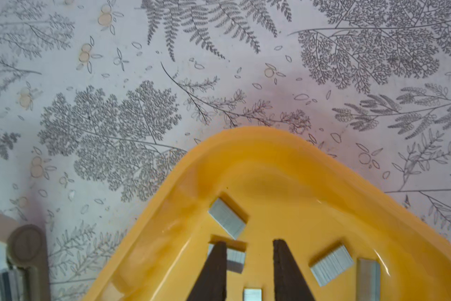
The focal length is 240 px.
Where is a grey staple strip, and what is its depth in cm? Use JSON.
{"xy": [224, 216], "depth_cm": 16.6}
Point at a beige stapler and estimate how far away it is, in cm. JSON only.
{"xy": [7, 245], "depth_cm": 15.6}
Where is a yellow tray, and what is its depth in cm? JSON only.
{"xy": [306, 201], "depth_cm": 16.5}
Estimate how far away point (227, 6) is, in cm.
20.7
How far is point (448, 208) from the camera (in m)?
0.163
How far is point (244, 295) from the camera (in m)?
0.158
